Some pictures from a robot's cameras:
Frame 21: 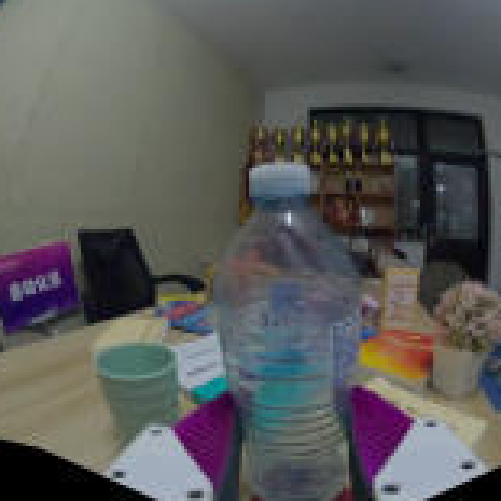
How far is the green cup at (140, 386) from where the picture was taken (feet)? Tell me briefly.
Roughly 0.7 feet from the viewpoint.
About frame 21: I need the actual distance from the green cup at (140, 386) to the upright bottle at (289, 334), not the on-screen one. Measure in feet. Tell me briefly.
Around 0.6 feet.
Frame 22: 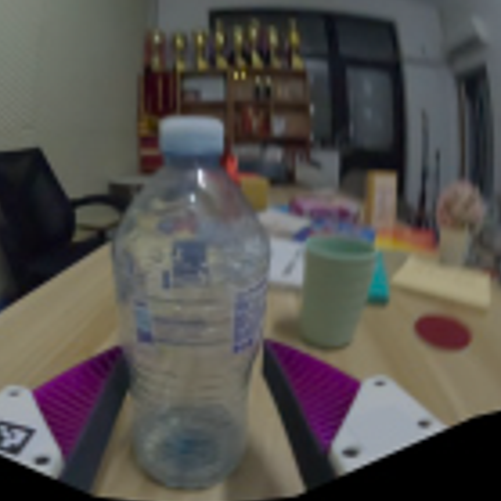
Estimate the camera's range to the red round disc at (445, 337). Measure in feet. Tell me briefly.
It's 1.1 feet away.
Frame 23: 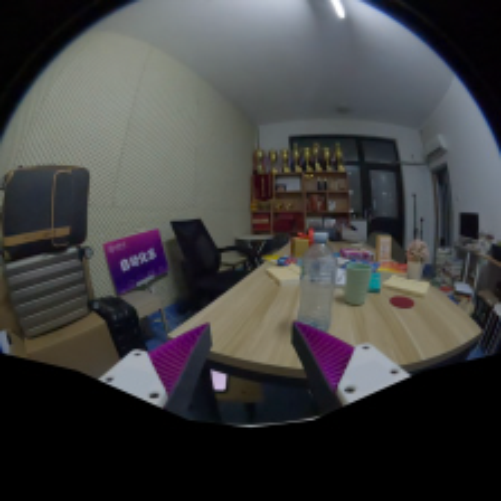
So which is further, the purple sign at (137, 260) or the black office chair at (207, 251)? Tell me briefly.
It would be the black office chair.
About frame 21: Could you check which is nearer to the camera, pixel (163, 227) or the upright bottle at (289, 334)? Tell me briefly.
The upright bottle at (289, 334), it seems.
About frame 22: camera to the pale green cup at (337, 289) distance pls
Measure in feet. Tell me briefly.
It's 1.0 feet away.
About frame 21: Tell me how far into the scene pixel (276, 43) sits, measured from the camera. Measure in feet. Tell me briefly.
It's about 8.1 feet away.
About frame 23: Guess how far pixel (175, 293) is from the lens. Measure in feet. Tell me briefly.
Looks like 6.4 feet.
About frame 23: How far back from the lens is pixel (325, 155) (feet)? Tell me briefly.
It's 10.4 feet away.
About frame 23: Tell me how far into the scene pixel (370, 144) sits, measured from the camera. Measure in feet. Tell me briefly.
Roughly 9.9 feet.
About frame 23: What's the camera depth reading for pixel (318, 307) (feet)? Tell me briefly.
1.2 feet or so.
